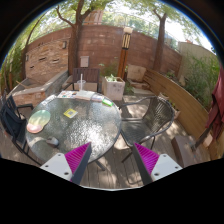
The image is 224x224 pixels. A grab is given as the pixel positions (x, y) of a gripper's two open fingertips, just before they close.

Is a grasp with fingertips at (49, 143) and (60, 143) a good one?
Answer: No

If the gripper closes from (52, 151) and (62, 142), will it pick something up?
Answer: No

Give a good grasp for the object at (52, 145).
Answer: [[49, 148], [55, 136]]

